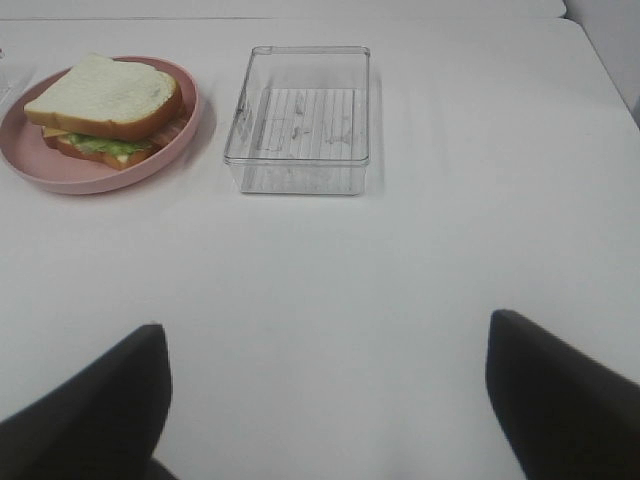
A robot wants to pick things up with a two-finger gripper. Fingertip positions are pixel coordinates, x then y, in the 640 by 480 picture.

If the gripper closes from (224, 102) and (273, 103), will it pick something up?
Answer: Yes

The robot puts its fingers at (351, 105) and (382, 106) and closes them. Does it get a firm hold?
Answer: Yes

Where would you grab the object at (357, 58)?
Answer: [[226, 123], [264, 125]]

